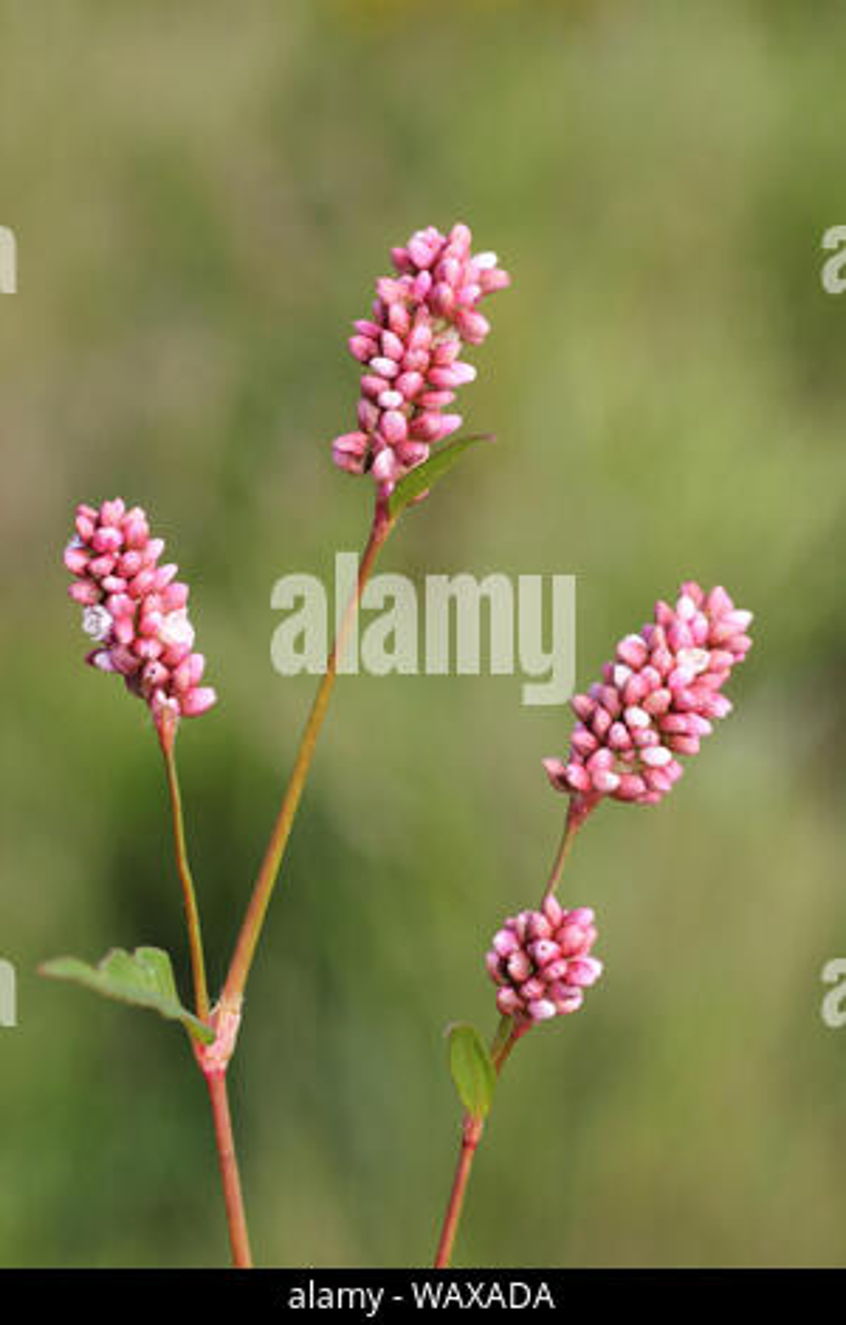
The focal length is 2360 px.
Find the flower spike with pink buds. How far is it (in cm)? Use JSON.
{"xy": [415, 353], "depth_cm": 23.8}
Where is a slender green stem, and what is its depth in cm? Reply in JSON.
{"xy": [303, 771], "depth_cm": 22.9}
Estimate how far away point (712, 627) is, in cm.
25.1
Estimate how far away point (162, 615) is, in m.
0.24
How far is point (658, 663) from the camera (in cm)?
24.3
